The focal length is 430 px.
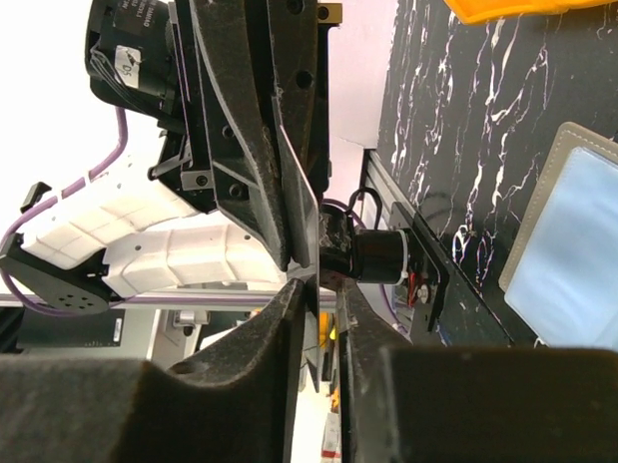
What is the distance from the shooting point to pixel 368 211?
728 millimetres

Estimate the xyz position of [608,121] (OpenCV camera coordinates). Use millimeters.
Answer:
(146, -54, 200)

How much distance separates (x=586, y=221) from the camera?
180 millimetres

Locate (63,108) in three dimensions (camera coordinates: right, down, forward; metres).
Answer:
(-0.380, -0.192, 0.700)

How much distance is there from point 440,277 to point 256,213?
24.9 cm

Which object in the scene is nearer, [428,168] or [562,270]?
[562,270]

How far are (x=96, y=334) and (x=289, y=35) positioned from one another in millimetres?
1011

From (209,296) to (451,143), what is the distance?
1.846 ft

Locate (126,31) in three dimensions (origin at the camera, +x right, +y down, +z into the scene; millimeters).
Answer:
(-104, -115, 256)

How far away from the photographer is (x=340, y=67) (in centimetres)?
69.0

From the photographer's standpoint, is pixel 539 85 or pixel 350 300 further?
pixel 539 85

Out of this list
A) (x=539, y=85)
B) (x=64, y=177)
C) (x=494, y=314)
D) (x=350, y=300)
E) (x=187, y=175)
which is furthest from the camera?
(x=64, y=177)

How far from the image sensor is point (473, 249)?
0.34m

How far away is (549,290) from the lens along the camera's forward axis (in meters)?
0.20

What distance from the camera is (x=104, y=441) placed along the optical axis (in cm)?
3.1

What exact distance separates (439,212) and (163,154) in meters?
0.25

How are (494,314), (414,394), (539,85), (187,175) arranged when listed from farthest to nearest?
(494,314), (539,85), (187,175), (414,394)

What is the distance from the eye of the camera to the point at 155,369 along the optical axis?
0.120ft

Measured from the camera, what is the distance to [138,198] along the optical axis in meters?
0.36

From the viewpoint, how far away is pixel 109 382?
33mm

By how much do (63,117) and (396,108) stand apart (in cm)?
51.8

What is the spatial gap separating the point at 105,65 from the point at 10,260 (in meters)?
0.24

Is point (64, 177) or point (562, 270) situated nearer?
point (562, 270)
